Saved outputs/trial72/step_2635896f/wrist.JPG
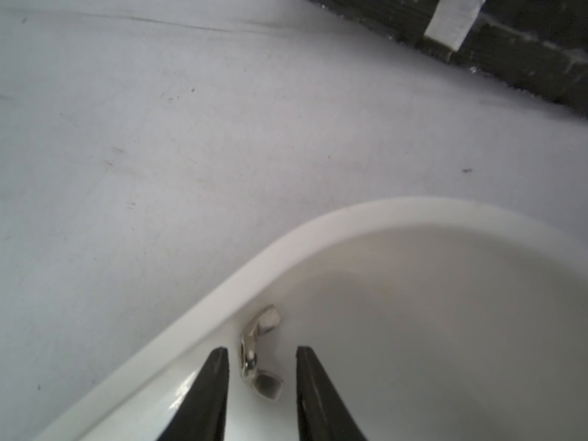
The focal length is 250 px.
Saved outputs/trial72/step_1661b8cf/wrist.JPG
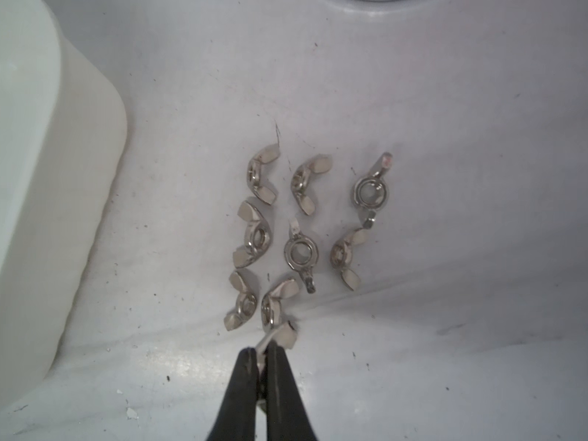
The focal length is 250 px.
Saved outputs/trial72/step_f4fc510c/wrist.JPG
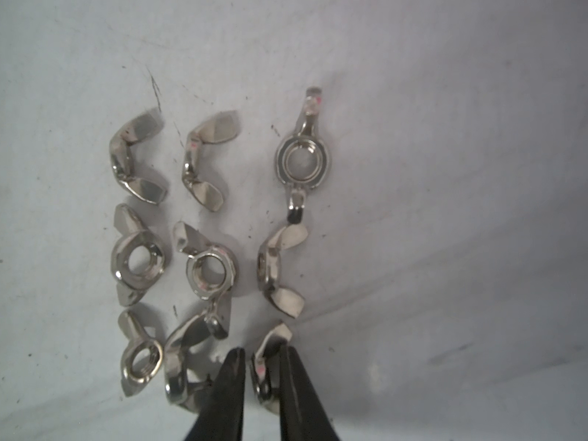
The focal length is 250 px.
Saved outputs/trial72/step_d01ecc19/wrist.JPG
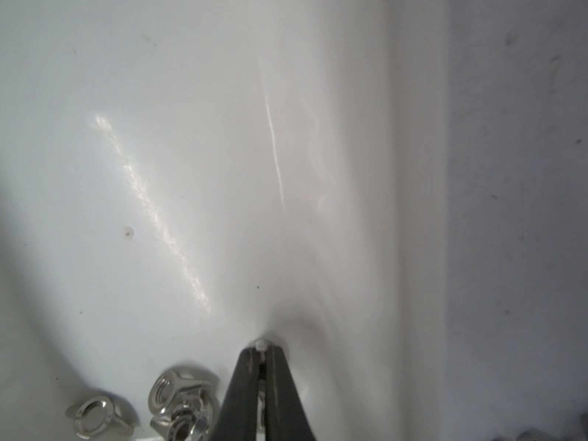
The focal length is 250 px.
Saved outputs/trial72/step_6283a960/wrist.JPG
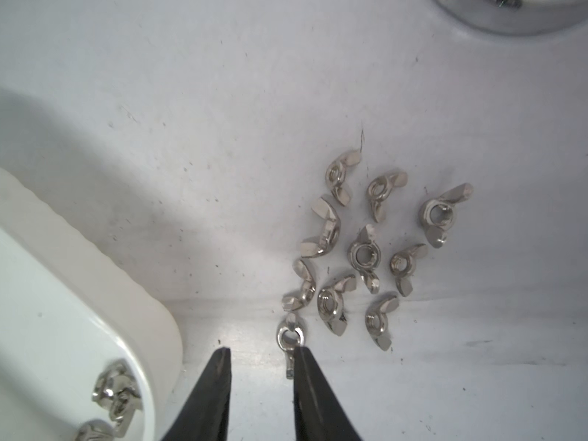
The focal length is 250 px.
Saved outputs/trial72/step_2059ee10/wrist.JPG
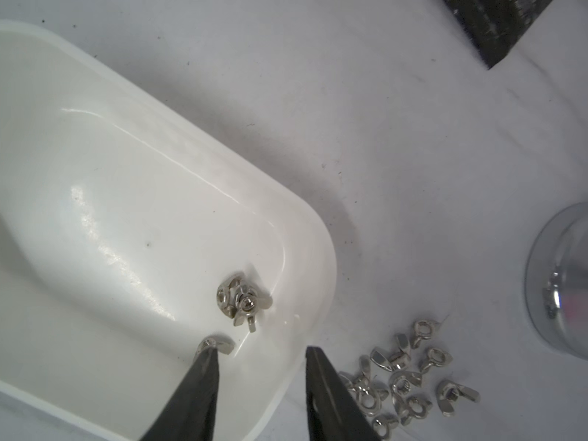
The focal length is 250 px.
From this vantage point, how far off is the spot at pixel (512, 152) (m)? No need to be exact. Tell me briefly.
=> Roughly 0.28 meters from the viewpoint.
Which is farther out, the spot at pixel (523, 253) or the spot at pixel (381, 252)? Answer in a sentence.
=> I think the spot at pixel (523, 253).
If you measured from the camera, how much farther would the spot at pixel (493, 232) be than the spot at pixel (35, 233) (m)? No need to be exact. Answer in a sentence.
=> The gap is 0.12 meters.
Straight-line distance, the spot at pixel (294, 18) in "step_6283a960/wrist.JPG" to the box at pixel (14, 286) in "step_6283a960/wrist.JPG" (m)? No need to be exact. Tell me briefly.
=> Roughly 0.27 meters.
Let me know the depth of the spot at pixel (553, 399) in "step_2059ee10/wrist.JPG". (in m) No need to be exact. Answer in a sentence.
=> The camera is 0.30 meters from the spot at pixel (553, 399) in "step_2059ee10/wrist.JPG".
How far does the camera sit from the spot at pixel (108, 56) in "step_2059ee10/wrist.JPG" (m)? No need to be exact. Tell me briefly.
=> Roughly 0.17 meters.
